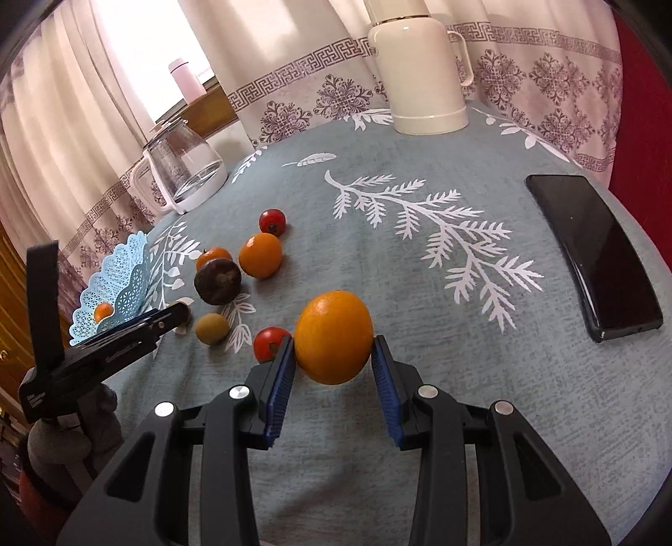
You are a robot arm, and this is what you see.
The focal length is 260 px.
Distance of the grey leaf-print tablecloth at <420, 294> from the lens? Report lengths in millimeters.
I'd say 155 millimeters.
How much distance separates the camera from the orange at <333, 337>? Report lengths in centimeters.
The camera is 10.4 centimeters from the orange at <333, 337>.
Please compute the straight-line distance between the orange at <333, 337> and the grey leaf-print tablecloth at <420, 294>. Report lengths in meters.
Roughly 0.075 meters in a straight line.
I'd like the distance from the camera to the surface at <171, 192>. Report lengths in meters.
Depth: 0.461 meters.
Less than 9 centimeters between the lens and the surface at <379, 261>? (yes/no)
no
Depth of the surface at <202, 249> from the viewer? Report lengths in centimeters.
It's about 31.7 centimeters away.
